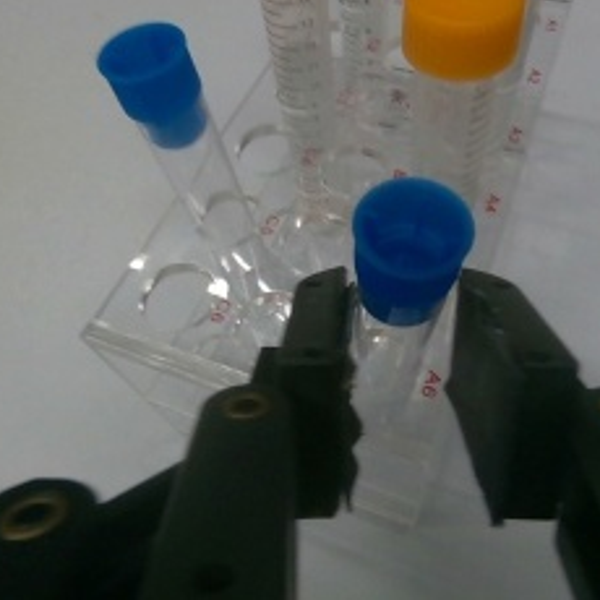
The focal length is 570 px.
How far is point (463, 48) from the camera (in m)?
0.10
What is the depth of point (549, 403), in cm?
6.9
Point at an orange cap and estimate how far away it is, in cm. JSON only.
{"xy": [463, 6], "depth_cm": 9.4}
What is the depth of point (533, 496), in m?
0.07
